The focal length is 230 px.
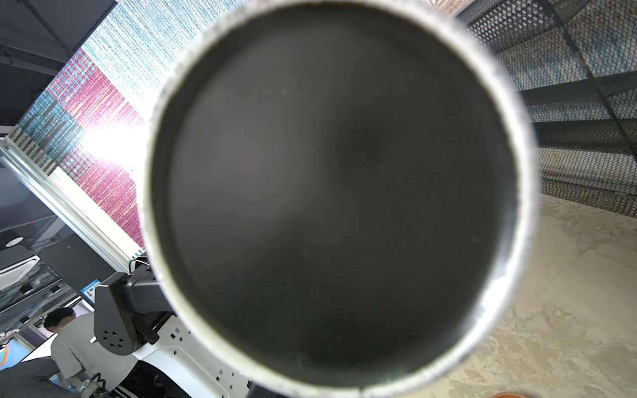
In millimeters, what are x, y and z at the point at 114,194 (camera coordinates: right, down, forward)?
(-583, -12, 635)

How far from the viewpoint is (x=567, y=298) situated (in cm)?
33.0

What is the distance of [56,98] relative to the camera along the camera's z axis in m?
0.572

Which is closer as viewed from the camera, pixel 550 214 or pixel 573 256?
pixel 573 256

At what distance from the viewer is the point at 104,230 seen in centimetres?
65.8

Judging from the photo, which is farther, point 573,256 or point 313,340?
point 573,256

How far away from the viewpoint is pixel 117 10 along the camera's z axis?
533mm

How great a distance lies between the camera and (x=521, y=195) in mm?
59

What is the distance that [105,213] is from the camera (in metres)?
0.647

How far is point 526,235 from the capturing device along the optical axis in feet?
0.201

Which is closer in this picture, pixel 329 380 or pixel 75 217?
pixel 329 380

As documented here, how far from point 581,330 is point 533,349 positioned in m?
0.059

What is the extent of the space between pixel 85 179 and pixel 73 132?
0.118 m

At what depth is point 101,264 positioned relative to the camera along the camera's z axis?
0.670m

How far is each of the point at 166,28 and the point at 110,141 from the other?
1.041ft

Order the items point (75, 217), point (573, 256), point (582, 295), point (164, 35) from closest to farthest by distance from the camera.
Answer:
1. point (582, 295)
2. point (573, 256)
3. point (164, 35)
4. point (75, 217)

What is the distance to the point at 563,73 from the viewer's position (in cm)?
38.1

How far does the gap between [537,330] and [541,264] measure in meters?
0.113

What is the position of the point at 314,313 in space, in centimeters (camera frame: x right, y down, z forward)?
(-0.1, 2.9, 6.2)

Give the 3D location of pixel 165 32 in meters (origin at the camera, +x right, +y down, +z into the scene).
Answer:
(-0.379, -0.386, 0.548)

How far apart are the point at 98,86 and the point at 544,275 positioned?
3.379 ft

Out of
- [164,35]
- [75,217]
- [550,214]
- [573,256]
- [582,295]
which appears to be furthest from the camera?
[75,217]

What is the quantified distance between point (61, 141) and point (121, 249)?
0.315 meters
